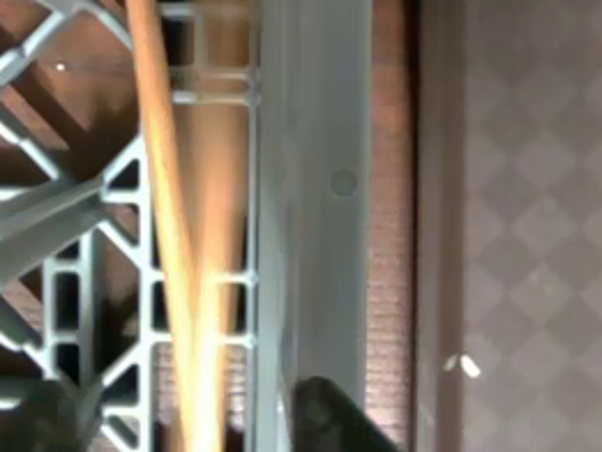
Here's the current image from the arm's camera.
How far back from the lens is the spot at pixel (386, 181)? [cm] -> About 20.3 cm.
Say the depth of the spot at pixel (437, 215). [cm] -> About 20.5 cm.
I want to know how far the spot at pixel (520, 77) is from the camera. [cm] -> About 20.1 cm.
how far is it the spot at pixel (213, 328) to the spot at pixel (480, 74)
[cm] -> About 9.4 cm.
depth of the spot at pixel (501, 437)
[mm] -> About 214 mm.
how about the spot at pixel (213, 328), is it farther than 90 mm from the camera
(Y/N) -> Y.
